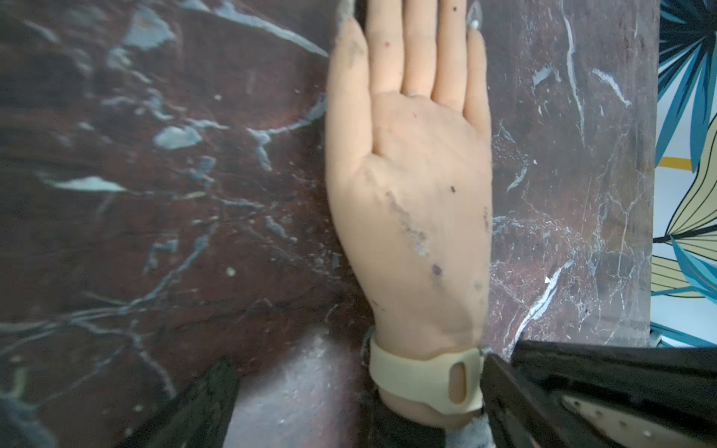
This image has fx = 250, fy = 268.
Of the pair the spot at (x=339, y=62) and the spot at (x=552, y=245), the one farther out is the spot at (x=552, y=245).
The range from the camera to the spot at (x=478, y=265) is 105 millimetres.
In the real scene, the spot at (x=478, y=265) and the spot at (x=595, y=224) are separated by 280 millimetres, point to point.
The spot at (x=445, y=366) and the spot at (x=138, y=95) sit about 140 millimetres from each other.
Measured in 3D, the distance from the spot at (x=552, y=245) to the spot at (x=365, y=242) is 228 millimetres.
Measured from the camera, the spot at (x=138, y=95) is 81 millimetres away.
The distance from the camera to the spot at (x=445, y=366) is 97 millimetres.
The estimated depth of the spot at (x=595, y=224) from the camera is 282 millimetres.
